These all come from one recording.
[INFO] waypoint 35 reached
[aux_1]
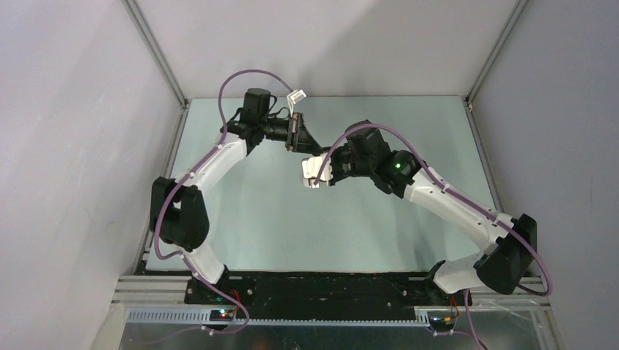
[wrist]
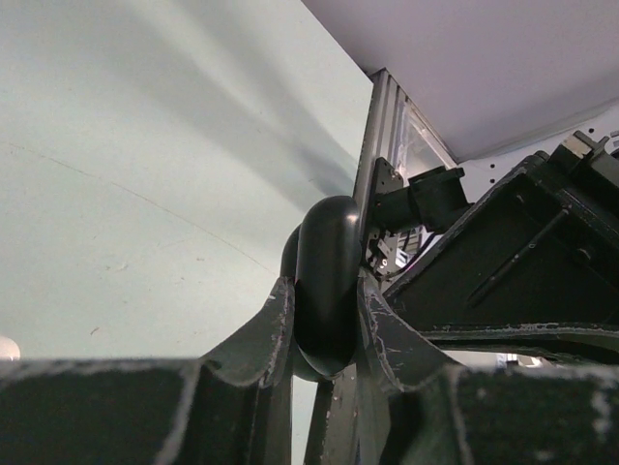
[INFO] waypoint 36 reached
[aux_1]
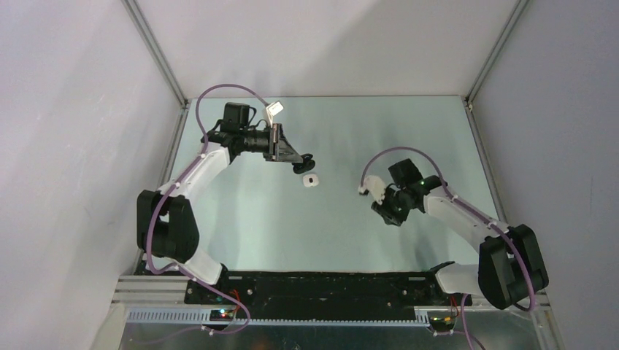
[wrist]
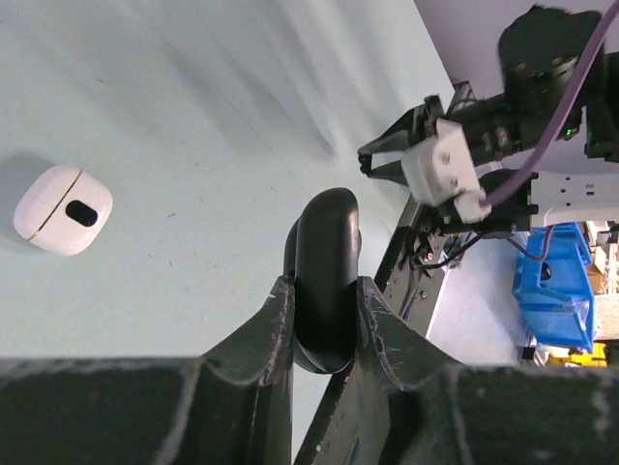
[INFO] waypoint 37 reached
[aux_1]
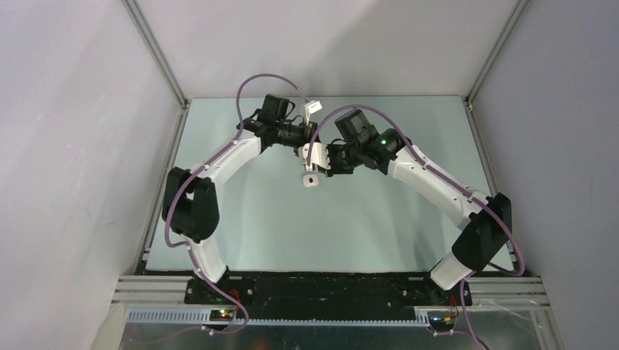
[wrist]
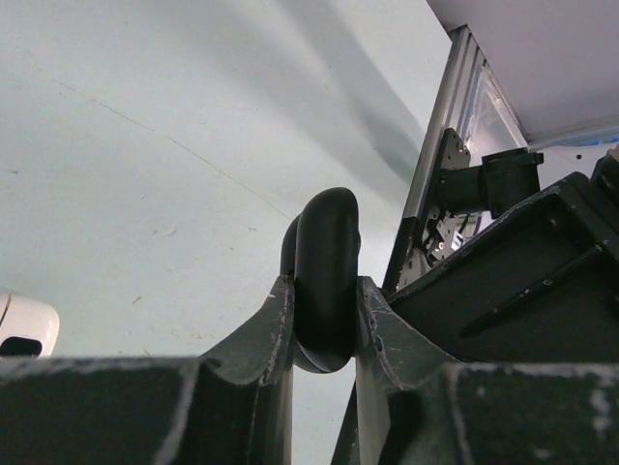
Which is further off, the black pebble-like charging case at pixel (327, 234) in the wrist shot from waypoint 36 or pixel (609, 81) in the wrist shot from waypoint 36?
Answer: Pixel (609, 81) in the wrist shot from waypoint 36.
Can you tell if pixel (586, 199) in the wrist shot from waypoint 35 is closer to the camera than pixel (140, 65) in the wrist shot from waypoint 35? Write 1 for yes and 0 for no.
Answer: 1
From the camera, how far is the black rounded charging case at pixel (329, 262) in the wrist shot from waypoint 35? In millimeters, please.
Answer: Approx. 140 mm.
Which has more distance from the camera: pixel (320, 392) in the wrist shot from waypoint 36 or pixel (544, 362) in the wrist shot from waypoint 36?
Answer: Pixel (544, 362) in the wrist shot from waypoint 36.
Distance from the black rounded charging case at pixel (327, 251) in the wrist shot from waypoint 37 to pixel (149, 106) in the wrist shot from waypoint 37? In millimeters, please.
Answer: Approx. 238 mm.
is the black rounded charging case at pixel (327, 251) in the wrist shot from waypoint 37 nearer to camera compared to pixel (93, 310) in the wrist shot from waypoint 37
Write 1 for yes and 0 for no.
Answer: 1
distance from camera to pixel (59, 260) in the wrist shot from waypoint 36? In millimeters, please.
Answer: Approx. 279 mm.
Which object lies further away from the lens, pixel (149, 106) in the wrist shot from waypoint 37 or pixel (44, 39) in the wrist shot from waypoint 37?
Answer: Pixel (149, 106) in the wrist shot from waypoint 37.
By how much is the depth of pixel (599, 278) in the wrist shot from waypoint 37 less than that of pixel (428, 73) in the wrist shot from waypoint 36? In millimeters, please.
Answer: 562 mm.
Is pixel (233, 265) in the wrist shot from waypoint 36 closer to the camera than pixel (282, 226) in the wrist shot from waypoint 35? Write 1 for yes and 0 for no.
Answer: 1
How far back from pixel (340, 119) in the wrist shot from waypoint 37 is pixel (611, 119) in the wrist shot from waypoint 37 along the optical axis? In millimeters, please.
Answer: Approx. 273 mm.
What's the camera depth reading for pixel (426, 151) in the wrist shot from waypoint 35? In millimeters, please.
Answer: Approx. 827 mm.
